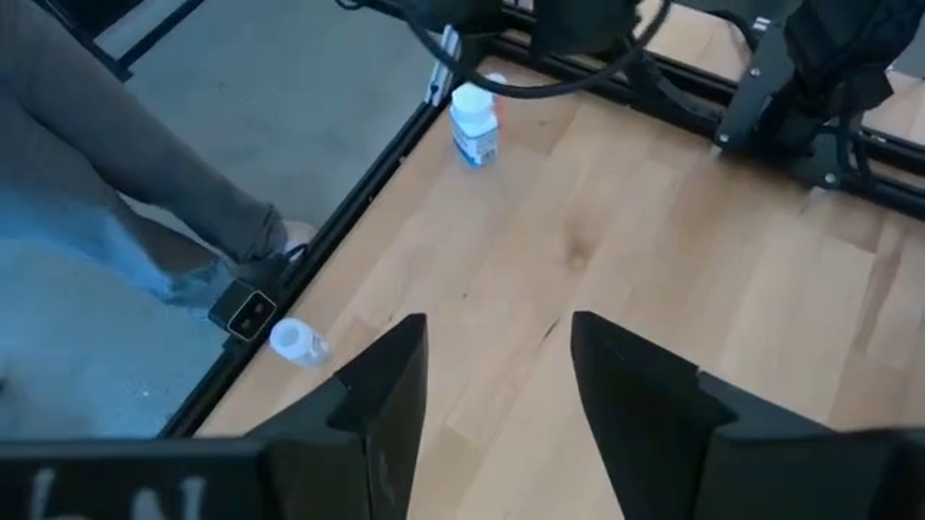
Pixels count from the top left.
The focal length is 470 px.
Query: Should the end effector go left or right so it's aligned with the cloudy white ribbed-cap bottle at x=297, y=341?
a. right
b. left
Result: b. left
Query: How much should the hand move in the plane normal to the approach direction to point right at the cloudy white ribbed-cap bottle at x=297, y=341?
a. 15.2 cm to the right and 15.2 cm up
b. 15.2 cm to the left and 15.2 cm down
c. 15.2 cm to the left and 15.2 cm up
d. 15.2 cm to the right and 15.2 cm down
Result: b. 15.2 cm to the left and 15.2 cm down
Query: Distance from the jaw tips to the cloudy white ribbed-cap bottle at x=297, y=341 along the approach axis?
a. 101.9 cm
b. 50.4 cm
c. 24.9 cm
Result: c. 24.9 cm
